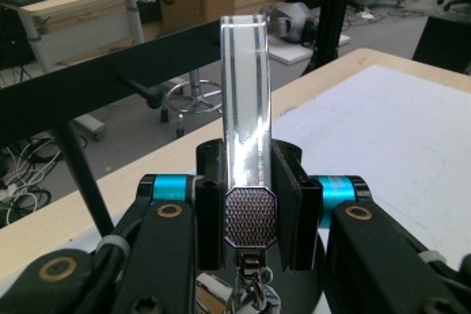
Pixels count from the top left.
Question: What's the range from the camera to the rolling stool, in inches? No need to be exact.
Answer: 62

